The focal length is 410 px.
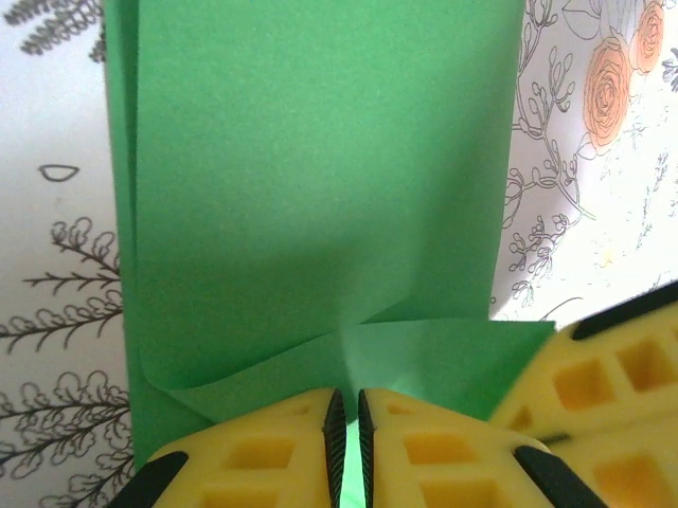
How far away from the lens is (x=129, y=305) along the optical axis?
6.4 cm

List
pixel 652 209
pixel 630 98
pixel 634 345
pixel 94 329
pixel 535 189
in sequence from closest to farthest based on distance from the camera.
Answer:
pixel 94 329 < pixel 634 345 < pixel 535 189 < pixel 630 98 < pixel 652 209

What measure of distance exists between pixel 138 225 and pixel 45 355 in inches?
0.88

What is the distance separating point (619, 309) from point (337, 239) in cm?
6.3

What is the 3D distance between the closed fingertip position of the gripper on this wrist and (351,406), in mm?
1

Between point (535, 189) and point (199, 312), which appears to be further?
point (535, 189)

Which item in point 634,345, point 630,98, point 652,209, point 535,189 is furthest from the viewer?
point 652,209

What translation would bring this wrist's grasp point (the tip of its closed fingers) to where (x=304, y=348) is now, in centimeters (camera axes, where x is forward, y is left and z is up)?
(-1.0, 1.0, 1.5)

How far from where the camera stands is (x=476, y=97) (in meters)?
0.100

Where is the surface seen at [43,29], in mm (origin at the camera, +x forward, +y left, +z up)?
(52, 38, 29)

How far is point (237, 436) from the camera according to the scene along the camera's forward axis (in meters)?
0.069

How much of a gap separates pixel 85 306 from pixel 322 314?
42 millimetres

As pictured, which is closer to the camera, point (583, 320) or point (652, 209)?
point (583, 320)

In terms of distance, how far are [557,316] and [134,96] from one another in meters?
0.157

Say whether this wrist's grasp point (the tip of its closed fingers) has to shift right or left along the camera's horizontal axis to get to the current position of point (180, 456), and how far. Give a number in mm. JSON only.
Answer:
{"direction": "left", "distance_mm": 26}

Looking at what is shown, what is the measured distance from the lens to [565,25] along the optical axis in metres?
0.126

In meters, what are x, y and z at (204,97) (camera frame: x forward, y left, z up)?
(0.064, 0.021, 0.024)

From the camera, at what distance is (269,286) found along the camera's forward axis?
77 mm

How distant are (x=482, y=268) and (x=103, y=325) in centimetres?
9.5

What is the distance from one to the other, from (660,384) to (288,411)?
7.0cm

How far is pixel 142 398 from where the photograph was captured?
6.8 centimetres

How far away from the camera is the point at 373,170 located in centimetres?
8.6

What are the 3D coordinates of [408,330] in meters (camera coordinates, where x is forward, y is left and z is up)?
(0.099, -0.016, -0.018)

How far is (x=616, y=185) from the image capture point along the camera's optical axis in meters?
0.170

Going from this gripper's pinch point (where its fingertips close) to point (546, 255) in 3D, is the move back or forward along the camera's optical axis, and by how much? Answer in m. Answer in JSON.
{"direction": "forward", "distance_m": 0.050}

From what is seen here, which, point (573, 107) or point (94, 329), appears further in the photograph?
point (573, 107)

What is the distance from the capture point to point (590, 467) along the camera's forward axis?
73mm
